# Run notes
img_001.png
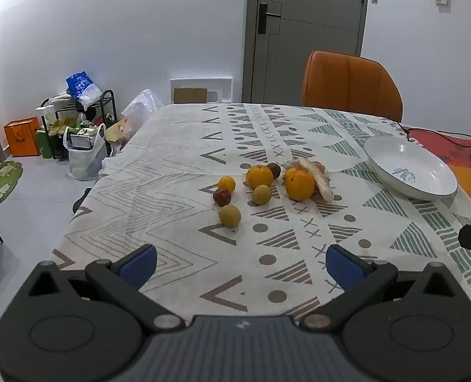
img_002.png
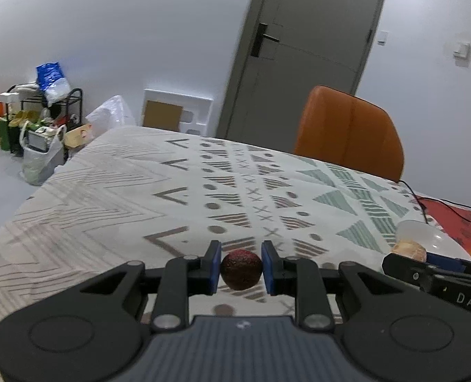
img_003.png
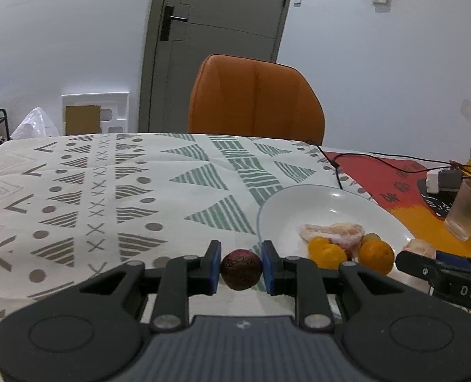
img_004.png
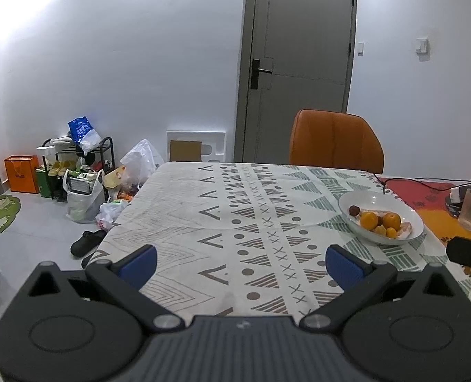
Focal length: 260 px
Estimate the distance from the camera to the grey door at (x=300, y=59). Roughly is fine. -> 171 cm
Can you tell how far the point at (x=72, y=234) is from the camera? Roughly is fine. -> 151 cm
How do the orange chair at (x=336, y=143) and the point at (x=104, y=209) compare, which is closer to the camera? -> the orange chair at (x=336, y=143)
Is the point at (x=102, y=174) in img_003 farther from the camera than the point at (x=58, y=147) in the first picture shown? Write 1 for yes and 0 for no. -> 0
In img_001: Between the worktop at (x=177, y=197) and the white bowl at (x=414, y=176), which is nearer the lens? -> the worktop
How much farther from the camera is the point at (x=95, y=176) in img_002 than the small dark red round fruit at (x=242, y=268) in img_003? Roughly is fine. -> 18 cm
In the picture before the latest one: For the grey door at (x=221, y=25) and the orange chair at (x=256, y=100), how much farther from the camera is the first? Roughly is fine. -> 59 cm
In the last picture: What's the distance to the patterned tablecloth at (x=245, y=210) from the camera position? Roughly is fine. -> 53 cm
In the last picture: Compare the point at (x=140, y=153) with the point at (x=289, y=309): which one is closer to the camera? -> the point at (x=289, y=309)
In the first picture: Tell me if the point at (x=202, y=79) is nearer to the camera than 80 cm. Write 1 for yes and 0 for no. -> 0
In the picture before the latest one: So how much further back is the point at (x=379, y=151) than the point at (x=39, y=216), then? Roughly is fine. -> 70 cm
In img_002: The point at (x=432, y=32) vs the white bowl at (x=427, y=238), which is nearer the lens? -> the white bowl at (x=427, y=238)
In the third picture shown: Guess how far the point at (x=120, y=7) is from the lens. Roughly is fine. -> 111 cm
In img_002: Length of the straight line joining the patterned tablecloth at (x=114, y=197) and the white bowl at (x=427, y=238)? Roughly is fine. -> 46 cm
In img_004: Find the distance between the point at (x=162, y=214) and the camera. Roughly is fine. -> 50 cm
